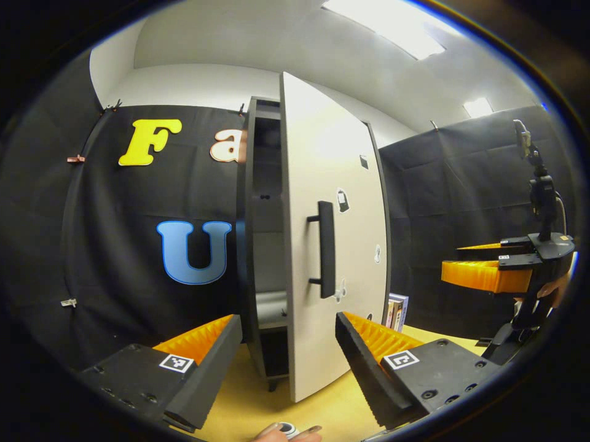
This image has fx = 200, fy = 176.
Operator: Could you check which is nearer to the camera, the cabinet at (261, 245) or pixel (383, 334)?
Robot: Pixel (383, 334)
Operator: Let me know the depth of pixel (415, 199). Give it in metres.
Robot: 1.213 m
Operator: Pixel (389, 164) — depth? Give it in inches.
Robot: 55.0 in
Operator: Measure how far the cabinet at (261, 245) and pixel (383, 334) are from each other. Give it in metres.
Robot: 0.613 m
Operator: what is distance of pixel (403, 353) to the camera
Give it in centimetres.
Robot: 6.6 cm
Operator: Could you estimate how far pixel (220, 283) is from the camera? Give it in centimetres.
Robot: 73.8 cm
